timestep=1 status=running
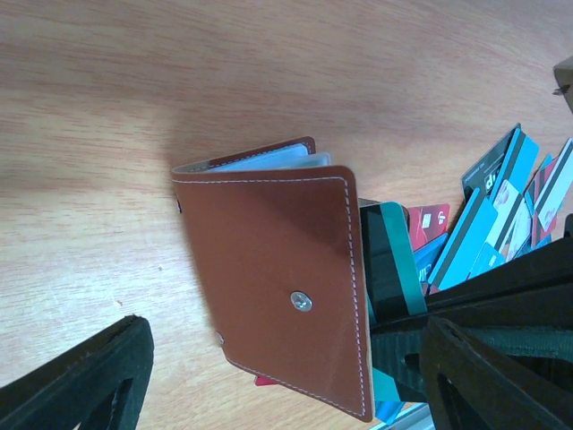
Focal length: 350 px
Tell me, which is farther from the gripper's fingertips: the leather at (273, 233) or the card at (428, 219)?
card
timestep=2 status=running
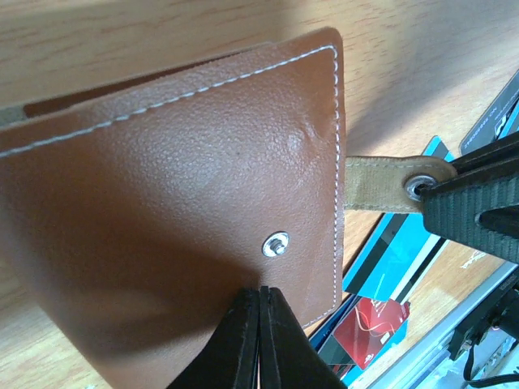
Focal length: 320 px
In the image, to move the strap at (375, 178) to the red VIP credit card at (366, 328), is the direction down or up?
down
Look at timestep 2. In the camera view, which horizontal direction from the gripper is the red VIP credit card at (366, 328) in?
right
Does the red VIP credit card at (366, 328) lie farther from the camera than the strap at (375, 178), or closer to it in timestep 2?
farther
